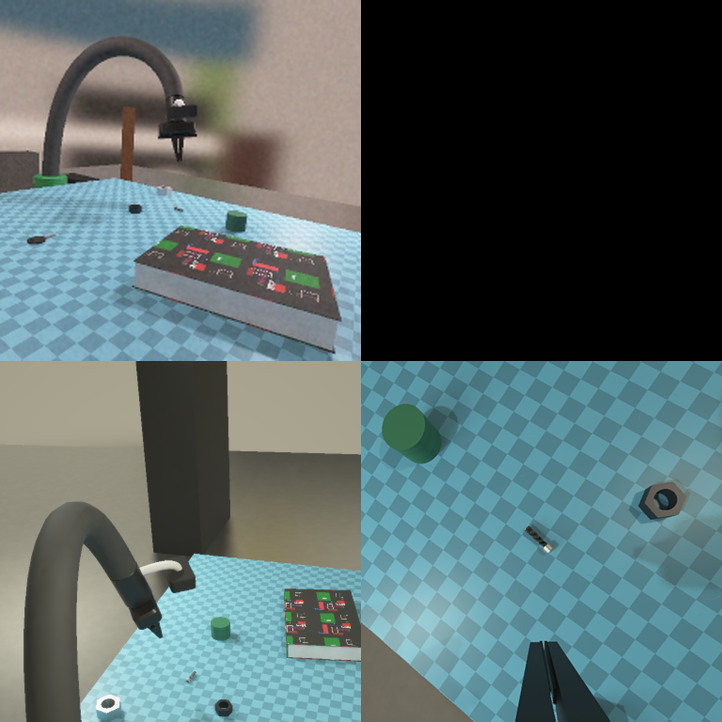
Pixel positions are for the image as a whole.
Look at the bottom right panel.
How far ahead of your fingertips is the bolt located at (539,540), counting only the way the gripper faces?
11.3 centimetres.
Does the nut located at (671,496) lie on the left-hand or right-hand side of the gripper?
Right.
What 3D move, in the hand's own frame, puts the fingertips on the cylinder located at (411,434)?
9.8 centimetres to the left, 9.9 centimetres up, 13.3 centimetres forward.
For this frame, decide whether the end effector is aligned with the bolt located at (539,540) to within 4 centimetres. Answer yes or no.
Yes.
How far does the TCP still need to travel forward to reach the level of the nut located at (671,496)?
11.0 centimetres.
